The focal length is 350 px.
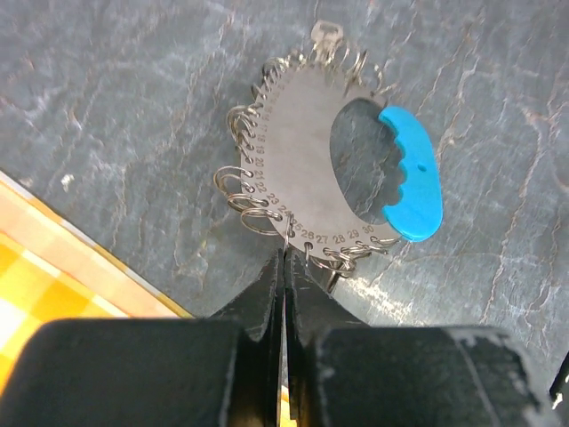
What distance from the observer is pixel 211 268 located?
0.230 metres

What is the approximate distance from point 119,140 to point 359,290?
0.194 m

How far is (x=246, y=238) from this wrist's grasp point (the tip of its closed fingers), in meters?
0.091

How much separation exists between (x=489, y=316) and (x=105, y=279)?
0.259m

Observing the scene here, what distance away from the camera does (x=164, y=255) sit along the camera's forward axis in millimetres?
229

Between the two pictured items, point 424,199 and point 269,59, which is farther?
point 269,59

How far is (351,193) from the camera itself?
25.0 centimetres

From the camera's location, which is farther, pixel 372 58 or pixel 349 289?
pixel 372 58

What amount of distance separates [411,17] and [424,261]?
0.649ft

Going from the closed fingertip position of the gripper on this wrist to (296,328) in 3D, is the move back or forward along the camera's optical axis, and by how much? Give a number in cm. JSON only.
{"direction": "back", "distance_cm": 7.5}

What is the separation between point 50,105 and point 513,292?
13.88 inches

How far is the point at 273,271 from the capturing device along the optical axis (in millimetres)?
118

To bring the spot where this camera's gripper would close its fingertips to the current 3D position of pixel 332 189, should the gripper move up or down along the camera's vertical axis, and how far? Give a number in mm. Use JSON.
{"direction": "up", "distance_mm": 31}

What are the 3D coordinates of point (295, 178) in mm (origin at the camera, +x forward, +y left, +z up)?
(176, -3, 18)

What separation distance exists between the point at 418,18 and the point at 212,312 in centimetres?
27.9

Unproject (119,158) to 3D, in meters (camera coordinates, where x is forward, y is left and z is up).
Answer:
(0.237, 0.116, 0.038)

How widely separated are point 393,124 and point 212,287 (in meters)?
0.166

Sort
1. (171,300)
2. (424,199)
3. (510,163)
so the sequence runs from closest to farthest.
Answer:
(424,199) → (171,300) → (510,163)

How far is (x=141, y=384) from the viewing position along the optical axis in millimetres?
30

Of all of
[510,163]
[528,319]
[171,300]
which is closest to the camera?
[171,300]

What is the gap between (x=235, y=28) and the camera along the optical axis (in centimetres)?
26.5

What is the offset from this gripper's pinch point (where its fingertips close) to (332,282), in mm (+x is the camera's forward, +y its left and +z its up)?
(85, -30, -27)

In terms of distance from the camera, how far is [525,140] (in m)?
0.273

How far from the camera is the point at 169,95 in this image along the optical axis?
0.249 m

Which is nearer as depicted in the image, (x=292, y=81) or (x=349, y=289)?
(x=292, y=81)

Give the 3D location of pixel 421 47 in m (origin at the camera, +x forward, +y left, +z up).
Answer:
(0.279, -0.107, 0.134)

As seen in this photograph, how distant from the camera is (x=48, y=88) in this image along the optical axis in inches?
9.49
